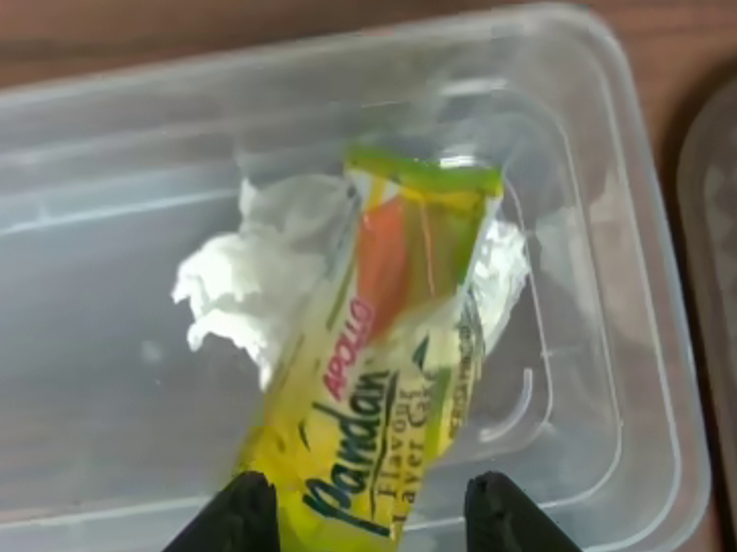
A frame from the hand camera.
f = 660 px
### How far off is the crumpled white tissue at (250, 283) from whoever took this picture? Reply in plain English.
9.2 inches.

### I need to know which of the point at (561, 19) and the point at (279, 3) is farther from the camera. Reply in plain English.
The point at (279, 3) is the farther one.

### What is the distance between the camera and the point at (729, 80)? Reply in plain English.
That's 10.2 inches.

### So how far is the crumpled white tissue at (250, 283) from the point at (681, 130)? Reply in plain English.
Close to 7.0 inches.

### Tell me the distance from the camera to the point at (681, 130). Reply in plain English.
Close to 10.2 inches.

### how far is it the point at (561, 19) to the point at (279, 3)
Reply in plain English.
Around 6.0 inches, point to point.

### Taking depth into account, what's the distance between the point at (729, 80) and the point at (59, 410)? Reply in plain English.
About 11.7 inches, straight-line.

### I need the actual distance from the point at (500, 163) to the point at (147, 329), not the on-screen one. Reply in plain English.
I'd say 6.0 inches.

